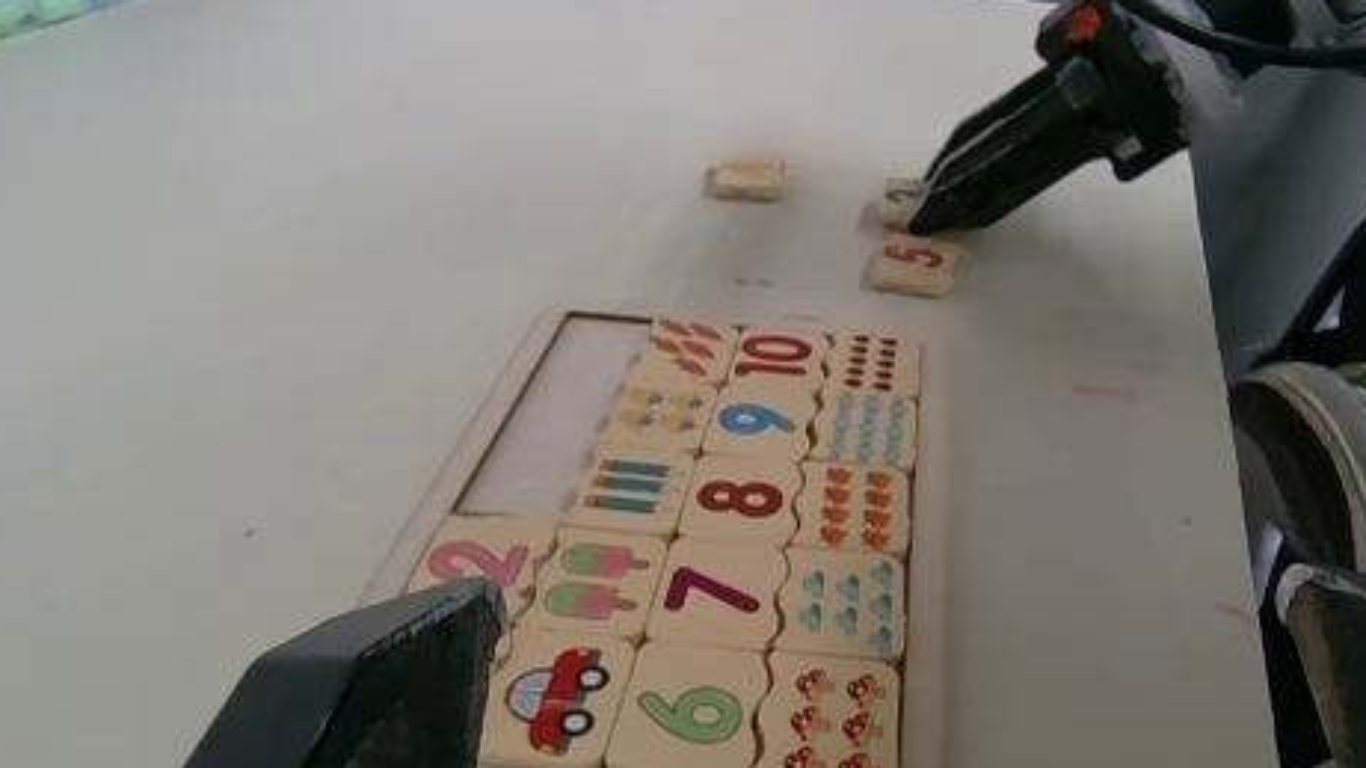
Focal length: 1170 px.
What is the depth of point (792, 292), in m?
0.400
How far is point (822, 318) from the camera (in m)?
0.385
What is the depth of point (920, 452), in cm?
32.0
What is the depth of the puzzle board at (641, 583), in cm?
26.9
